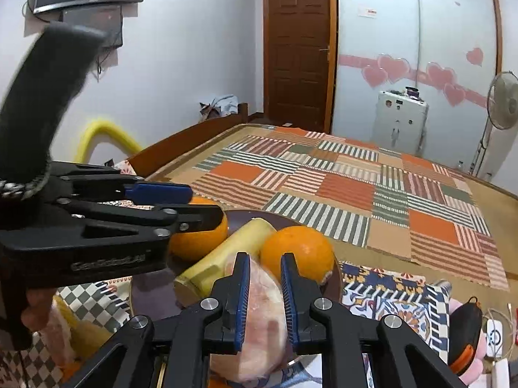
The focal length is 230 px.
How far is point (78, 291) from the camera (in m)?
0.19
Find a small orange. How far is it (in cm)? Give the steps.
Position in the image: (310, 249)
Edges: (260, 251), (334, 256)
Size in the image = sqrt((334 - 260)^2 + (256 - 251)^2) = 74 px
Real size: about 6.2 cm
Depth = focal length * real size / size in the image = 230 * 6.2 / 74 = 19.3 cm
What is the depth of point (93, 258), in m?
0.07
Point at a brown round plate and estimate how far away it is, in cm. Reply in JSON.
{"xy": [152, 298], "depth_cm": 18.0}
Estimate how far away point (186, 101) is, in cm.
164.0
